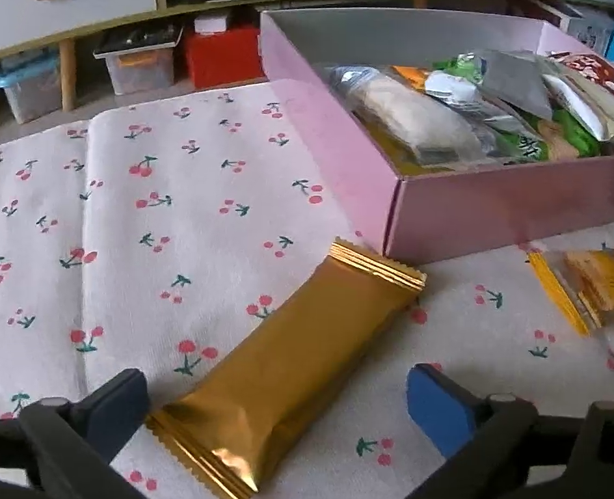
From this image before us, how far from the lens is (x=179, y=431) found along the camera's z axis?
0.443 feet

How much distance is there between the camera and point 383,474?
13.2 cm

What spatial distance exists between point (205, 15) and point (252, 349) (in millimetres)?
956

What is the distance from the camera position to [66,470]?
6.5cm

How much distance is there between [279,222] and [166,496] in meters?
0.124

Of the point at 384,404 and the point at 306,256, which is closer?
the point at 384,404

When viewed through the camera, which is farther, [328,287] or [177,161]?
[177,161]

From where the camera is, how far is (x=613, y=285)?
181mm

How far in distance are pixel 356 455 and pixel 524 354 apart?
0.074 meters

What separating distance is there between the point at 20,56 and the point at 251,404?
1018mm

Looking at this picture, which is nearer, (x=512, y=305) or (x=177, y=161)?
(x=512, y=305)

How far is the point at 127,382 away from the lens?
0.402 ft

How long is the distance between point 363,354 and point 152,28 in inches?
37.59

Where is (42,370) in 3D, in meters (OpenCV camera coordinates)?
(-0.096, 0.044, 0.153)

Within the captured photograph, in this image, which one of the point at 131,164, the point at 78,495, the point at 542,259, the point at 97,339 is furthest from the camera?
the point at 131,164

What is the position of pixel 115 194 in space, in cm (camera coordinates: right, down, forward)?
(-9.3, -2.7, 22.3)

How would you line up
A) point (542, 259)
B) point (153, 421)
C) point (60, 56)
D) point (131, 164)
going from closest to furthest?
point (153, 421), point (542, 259), point (131, 164), point (60, 56)

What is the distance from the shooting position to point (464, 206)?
0.576 ft

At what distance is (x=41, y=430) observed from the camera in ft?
0.250

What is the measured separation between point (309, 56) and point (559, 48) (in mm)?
215

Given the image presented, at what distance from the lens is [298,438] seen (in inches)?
5.52

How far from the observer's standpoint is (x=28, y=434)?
2.89 inches

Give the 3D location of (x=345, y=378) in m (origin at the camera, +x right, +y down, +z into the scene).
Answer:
(0.013, 0.042, 0.154)
